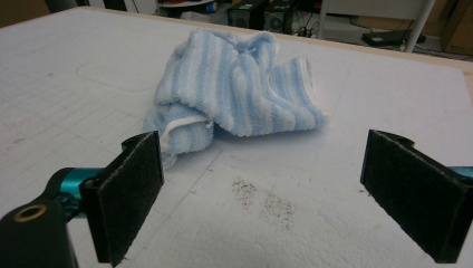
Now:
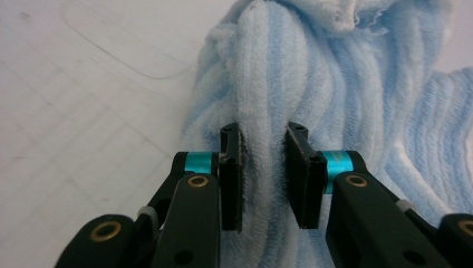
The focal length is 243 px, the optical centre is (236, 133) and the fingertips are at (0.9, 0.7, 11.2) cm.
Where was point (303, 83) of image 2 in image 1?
[218, 65]
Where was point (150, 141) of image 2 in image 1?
[131, 115]
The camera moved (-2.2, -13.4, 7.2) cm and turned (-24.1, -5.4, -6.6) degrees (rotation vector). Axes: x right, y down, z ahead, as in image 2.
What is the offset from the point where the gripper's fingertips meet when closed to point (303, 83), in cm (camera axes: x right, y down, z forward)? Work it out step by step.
Match in image 1: (218, 65)
Lens distortion: small
With the camera's turn undone = (218, 65) rotated by (24.1, 5.4, 6.6) degrees = (257, -69)
Disparity in y = -69 - 83 = -152 px
Pixels from centre = -69 - 133 = -202 px
Depth = (focal length × move down - pixels from centre × move ahead) / disparity = (243 × (-13.4) - (-202) × 7.2) / (-152) = (-3256.2 - (-1454.4)) / (-152) = -1801.8 / (-152) = 11.9 cm
Right of the camera = (x - centre x) × depth / focal length = (303 - 236) × 11.9 / 243 = 3.3 cm
Down from the camera = (y - centre y) × depth / focal length = (83 - 133) × 11.9 / 243 = -2.4 cm
Offset = (right, down, depth) - fingertips = (3.3, -2.4, 11.9) - (0.9, 0.7, 11.2) = (2.4, -3.1, 0.7) cm
Is that point where the fingertips would close? no
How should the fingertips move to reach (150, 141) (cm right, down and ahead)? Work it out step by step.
Match in image 1: (131, 115)
Lens distortion: small
With the camera's turn undone = (131, 115) rotated by (24.1, 5.4, 6.6) degrees = (154, -8)
Disparity in y = -8 - 141 = -149 px
Pixels from centre = -8 - 133 = -141 px
Depth = (focal length × move down - pixels from centre × move ahead) / disparity = (243 × (-13.4) - (-141) × 7.2) / (-149) = (-3256.2 - (-1015.2)) / (-149) = -2241 / (-149) = 15.0 cm
Right of the camera = (x - centre x) × depth / focal length = (150 - 236) × 15.0 / 243 = -5.3 cm
Down from the camera = (y - centre y) × depth / focal length = (141 - 133) × 15.0 / 243 = 0.5 cm
Offset = (right, down, depth) - fingertips = (-5.3, 0.5, 15.0) - (0.9, 0.7, 11.2) = (-6.2, -0.2, 3.8) cm
Is that point where the fingertips would close? no
